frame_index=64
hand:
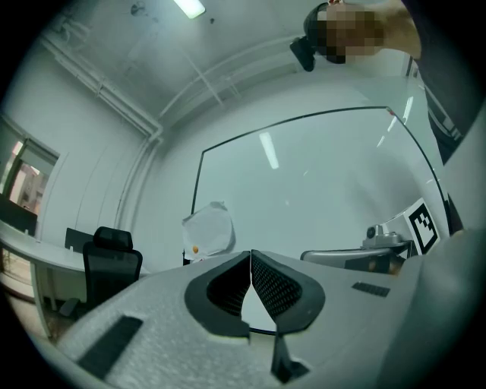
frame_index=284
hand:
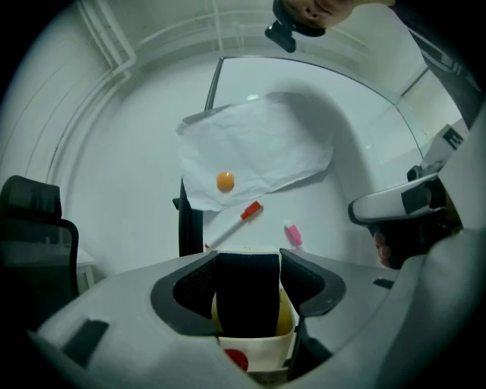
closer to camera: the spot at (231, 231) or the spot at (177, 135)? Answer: the spot at (231, 231)
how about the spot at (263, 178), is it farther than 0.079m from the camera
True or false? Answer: true
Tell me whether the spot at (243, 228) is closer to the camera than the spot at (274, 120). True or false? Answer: true
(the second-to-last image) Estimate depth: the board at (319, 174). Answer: about 0.36m
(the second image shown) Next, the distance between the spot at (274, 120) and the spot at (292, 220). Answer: about 0.19m
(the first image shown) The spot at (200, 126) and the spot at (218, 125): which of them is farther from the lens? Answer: the spot at (200, 126)
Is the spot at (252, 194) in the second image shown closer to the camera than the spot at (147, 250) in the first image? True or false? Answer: true
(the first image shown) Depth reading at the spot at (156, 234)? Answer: about 1.22m
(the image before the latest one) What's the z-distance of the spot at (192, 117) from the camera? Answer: about 1.95m
